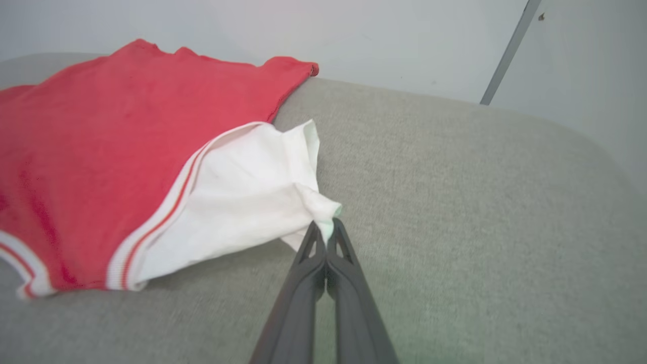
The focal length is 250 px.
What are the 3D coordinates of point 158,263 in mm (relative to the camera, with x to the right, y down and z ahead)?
(-96, 48, 145)

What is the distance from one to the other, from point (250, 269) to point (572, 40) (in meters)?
0.657

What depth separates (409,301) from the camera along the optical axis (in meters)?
0.153

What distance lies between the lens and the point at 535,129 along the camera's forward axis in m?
0.309

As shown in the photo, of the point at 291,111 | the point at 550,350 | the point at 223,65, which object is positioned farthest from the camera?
the point at 223,65

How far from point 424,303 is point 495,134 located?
0.765 ft

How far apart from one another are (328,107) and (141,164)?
198mm

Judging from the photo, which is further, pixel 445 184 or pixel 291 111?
pixel 291 111

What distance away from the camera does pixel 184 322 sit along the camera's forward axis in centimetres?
14.2

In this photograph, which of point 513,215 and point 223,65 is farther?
point 223,65

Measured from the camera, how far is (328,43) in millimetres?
492

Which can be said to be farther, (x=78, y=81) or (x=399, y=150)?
(x=78, y=81)

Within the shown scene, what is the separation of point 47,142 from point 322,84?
0.302m

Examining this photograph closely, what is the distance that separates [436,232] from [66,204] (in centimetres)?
27.2

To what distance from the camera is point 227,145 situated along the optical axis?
18.4cm

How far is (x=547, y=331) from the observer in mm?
142

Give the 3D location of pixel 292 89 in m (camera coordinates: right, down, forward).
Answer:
(-0.038, -0.119, 0.324)

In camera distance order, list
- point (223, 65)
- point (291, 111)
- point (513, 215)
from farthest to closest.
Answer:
1. point (223, 65)
2. point (291, 111)
3. point (513, 215)

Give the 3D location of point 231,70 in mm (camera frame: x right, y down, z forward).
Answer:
(-130, -159, 355)

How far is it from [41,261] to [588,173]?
47.4cm

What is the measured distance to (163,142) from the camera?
225mm

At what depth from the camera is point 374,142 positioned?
0.256m

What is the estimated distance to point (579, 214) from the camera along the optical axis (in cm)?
21.0
